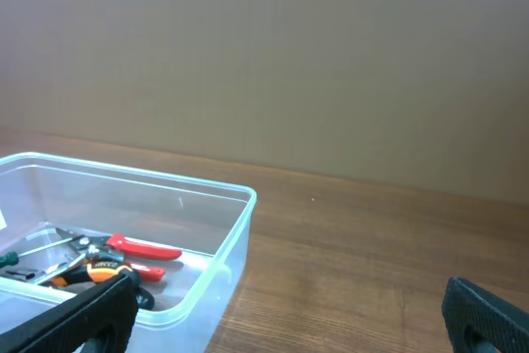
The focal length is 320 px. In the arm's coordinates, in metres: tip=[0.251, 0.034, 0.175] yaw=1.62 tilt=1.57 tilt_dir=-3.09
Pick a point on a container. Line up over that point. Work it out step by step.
Container: pixel (46, 191)
Where the gripper would land: below the image
Offset right in the image ≈ -0.304 m
Offset up in the image ≈ 0.283 m
Image right, in the arm's axes = (cos(yaw), sin(yaw)) = (cos(1.62), sin(1.62)) = (-0.049, 0.999)
Image up, in the arm's axes = (-sin(yaw), cos(yaw)) = (-0.999, -0.049)
Move = offset right * image right + offset up * image up = -0.304 * (-0.049, 0.999) + 0.283 * (-0.999, -0.049) = (-0.268, -0.318) m
New position = tip + move = (0.251, 0.034) + (-0.268, -0.318) = (-0.017, -0.284) m
Length of the move = sqrt((-0.268)^2 + (-0.318)^2) = 0.416 m
Lined up before moving (within 0.02 m)? 0.416 >= 0.02, so no
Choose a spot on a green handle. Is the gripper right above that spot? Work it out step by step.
Green handle: pixel (1, 263)
Where the gripper would land: below the image
Offset right in the image ≈ -0.289 m
Offset up in the image ≈ 0.186 m
Image right, in the arm's axes = (cos(yaw), sin(yaw)) = (cos(1.62), sin(1.62)) = (-0.049, 0.999)
Image up, in the arm's axes = (-sin(yaw), cos(yaw)) = (-0.999, -0.049)
Move = offset right * image right + offset up * image up = -0.289 * (-0.049, 0.999) + 0.186 * (-0.999, -0.049) = (-0.172, -0.298) m
New position = tip + move = (0.251, 0.034) + (-0.172, -0.298) = (0.079, -0.264) m
Length of the move = sqrt((-0.172)^2 + (-0.298)^2) = 0.344 m
Lined up (within 0.02 m)? 0.344 >= 0.02, so no
